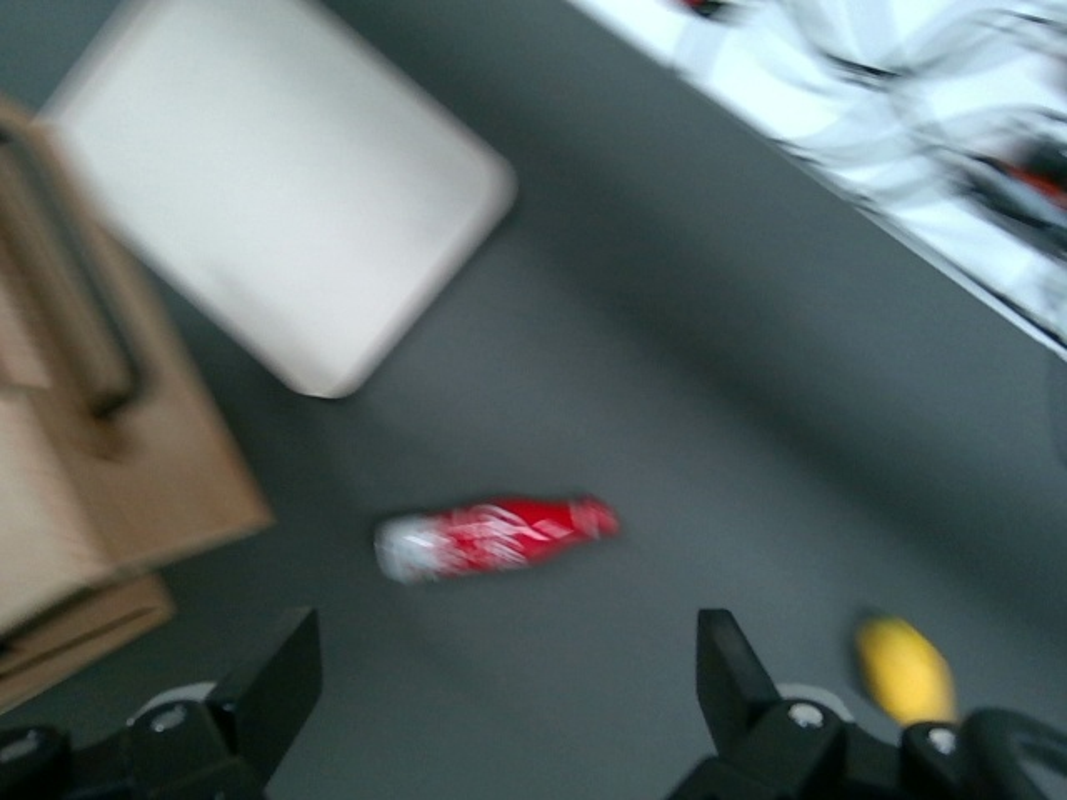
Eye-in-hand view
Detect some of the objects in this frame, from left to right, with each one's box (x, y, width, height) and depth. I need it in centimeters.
1. red bottle: [375, 497, 244, 86], 52.7 cm
2. yellow object: [855, 617, 102, 108], 51.7 cm

